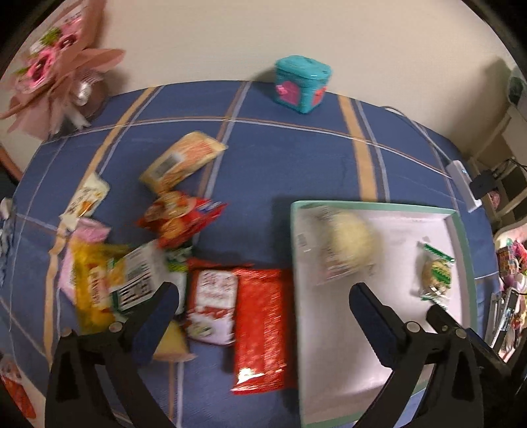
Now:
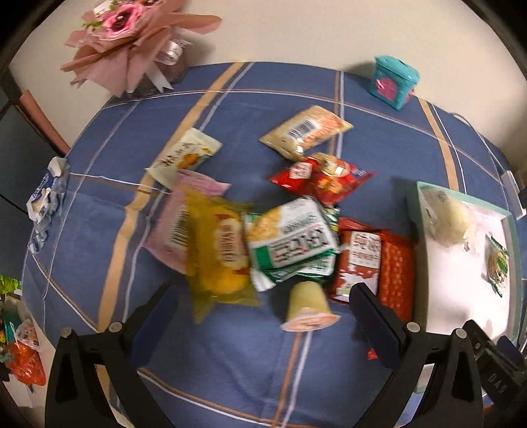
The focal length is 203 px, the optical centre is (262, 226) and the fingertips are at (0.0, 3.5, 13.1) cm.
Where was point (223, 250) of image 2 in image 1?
[92, 294]
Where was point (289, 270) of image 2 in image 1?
[133, 312]
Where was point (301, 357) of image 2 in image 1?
[178, 384]
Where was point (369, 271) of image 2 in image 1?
[220, 311]
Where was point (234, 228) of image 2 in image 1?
[99, 275]
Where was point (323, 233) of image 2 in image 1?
[151, 281]
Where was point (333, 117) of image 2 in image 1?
[201, 144]
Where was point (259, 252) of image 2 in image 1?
[113, 296]
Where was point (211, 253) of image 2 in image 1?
[87, 296]
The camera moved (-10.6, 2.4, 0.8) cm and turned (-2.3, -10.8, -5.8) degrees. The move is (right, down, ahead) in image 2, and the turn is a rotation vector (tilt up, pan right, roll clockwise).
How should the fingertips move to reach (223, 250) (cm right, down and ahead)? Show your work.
In image 1: (92, 294)
Lens distortion: too large to triangulate
Estimated depth ≈ 15.3 cm
Right of the camera = (x − centre x) × depth / focal length = (223 − 262) × 15.3 / 203 = -2.9 cm
Down from the camera = (y − centre y) × depth / focal length = (250 − 226) × 15.3 / 203 = 1.8 cm
Offset = (right, down, depth) − fingertips = (-2.9, 1.8, 15.3) − (0.0, 3.5, 13.1) = (-2.9, -1.7, 2.2) cm
Would closing now pinch that exact spot? no
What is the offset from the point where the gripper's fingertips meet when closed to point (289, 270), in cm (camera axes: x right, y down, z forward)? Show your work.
In image 1: (133, 312)
Lens distortion: too large to triangulate
Estimated depth ≈ 14.4 cm
Right of the camera = (x − centre x) × depth / focal length = (289 − 262) × 14.4 / 203 = 1.9 cm
Down from the camera = (y − centre y) × depth / focal length = (270 − 226) × 14.4 / 203 = 3.1 cm
Offset = (right, down, depth) − fingertips = (1.9, 3.1, 14.4) − (0.0, 3.5, 13.1) = (1.9, -0.4, 1.3) cm
Would closing now pinch that exact spot? maybe
